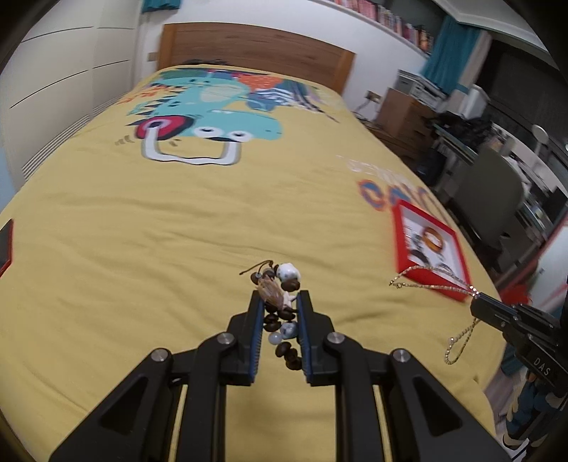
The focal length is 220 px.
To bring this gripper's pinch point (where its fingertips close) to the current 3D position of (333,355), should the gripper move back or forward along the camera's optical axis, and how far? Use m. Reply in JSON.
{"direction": "back", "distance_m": 0.060}

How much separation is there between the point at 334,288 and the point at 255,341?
233 mm

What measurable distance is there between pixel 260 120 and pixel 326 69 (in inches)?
49.85

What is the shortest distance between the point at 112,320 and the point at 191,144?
1.371 feet

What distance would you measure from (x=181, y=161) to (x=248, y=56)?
1.480 meters

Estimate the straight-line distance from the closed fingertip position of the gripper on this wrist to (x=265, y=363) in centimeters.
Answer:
13.2

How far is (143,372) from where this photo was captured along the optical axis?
0.053 meters

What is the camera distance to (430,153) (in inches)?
56.47

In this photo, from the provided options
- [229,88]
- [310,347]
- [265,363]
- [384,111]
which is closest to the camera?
[310,347]

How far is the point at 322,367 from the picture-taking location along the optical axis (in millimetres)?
66

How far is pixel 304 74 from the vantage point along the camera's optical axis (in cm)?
137.6

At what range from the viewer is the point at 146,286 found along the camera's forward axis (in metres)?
0.230

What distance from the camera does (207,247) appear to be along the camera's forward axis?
0.291m

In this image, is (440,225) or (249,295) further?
(440,225)

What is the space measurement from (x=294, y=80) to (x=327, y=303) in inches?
58.64

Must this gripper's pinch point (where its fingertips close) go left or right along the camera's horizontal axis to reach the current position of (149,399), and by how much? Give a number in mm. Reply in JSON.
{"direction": "left", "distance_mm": 39}

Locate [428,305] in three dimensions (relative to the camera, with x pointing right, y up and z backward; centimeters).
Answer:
(26.4, -11.7, -31.2)

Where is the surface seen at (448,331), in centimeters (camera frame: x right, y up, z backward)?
(29.9, -16.2, -27.6)

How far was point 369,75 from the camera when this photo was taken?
142.2 cm

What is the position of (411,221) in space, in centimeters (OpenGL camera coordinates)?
(32.4, 4.4, -47.1)

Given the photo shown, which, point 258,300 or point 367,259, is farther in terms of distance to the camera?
point 367,259

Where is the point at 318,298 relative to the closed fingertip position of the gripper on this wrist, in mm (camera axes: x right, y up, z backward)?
(51, -43, -148)

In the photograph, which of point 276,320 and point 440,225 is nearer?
point 276,320

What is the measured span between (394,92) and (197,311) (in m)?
2.181

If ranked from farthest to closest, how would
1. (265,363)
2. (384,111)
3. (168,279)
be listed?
(384,111) > (168,279) > (265,363)

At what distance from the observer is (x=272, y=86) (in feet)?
3.582

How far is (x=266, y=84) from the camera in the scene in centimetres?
108.6
